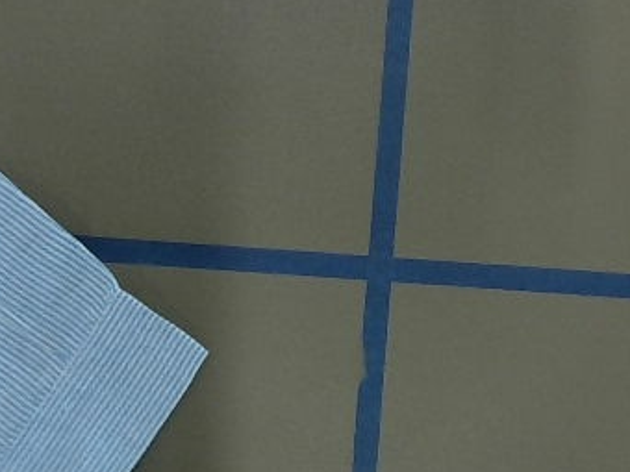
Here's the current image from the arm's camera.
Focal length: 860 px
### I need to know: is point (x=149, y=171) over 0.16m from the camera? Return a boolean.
True

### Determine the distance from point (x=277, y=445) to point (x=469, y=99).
0.158m.

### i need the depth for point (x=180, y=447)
0.345m.

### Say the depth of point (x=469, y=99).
0.341m.

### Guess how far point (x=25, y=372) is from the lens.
0.342m.

